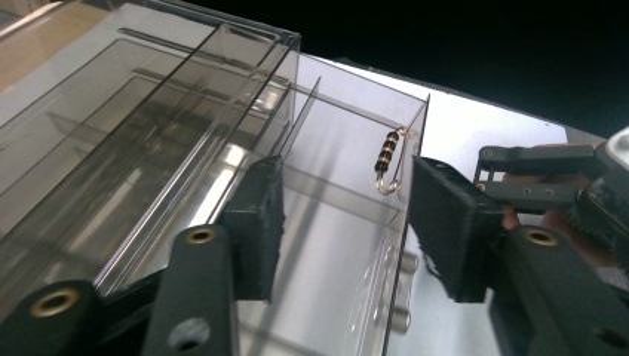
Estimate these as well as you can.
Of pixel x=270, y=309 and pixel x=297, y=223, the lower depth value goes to pixel x=270, y=309.
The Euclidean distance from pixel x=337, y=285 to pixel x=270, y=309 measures 4.5 cm.
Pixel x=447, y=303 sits 21.2 cm from the camera.
